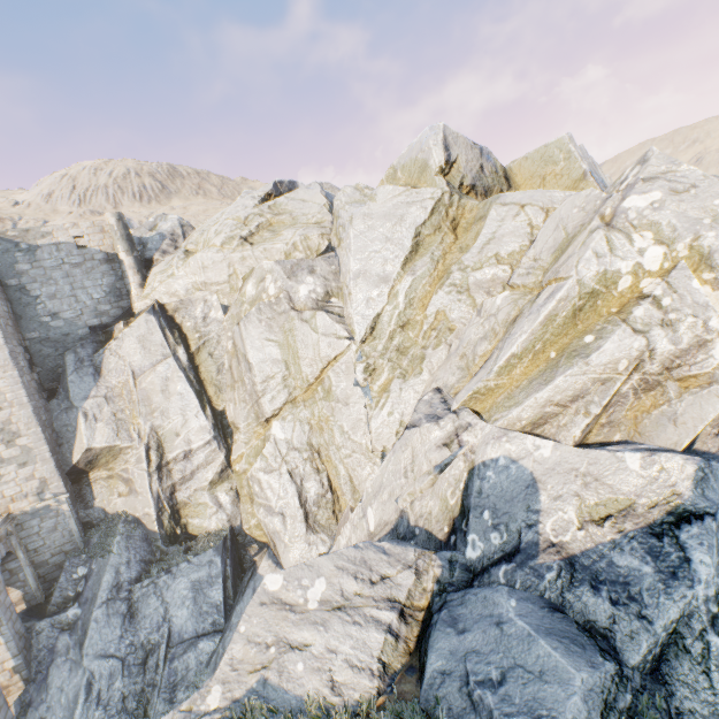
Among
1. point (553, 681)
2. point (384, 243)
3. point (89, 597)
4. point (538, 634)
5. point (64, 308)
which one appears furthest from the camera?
point (64, 308)

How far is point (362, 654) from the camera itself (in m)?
5.90

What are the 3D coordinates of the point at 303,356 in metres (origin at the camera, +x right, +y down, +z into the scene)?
(-2.50, -0.16, 16.35)

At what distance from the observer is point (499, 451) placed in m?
7.82

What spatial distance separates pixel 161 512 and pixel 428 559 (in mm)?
16537

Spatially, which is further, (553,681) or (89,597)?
(89,597)

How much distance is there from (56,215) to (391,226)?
82.3m

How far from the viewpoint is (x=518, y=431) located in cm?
777

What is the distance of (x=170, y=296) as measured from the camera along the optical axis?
2230 cm

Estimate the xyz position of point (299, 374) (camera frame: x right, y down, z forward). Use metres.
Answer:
(-2.66, 0.66, 16.39)

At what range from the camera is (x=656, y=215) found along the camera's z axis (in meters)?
8.17

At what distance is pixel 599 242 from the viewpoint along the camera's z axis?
842 cm

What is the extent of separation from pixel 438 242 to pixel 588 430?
33.1ft

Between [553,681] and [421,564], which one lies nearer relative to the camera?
[553,681]

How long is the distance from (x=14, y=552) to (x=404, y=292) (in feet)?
72.8

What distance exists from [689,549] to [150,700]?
63.5 feet

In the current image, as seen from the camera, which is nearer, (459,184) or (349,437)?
(349,437)

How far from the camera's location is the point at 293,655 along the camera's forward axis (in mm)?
6008

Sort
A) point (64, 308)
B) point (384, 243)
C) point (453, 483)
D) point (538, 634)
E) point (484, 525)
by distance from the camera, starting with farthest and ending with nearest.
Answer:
point (64, 308)
point (384, 243)
point (453, 483)
point (484, 525)
point (538, 634)

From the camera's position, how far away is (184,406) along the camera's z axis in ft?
64.8

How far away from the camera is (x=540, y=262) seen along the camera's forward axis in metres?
10.8

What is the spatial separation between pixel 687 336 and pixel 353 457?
1059 centimetres

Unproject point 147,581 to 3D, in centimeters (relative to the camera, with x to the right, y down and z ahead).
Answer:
(-975, 1022, 1689)
